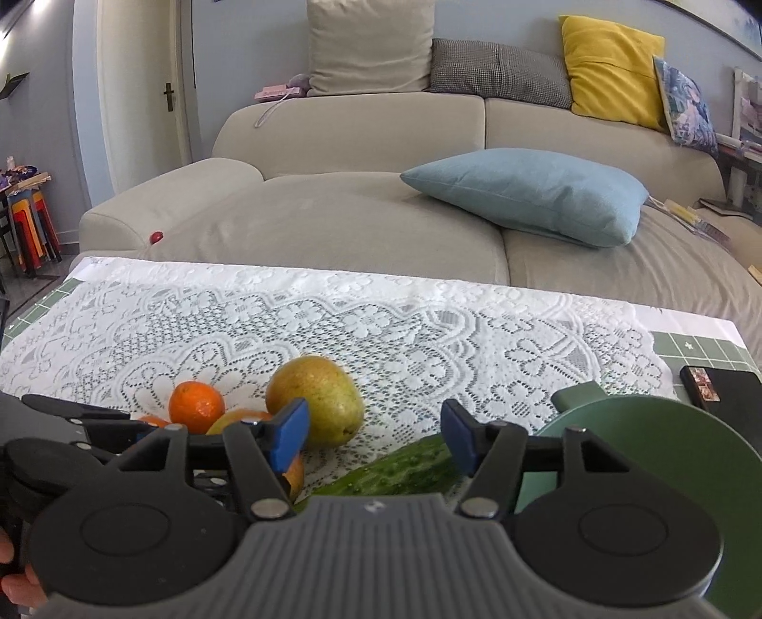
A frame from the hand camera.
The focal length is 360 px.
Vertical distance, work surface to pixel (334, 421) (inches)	1.6
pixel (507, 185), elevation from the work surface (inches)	3.2
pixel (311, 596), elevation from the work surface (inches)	6.5
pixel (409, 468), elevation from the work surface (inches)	1.5
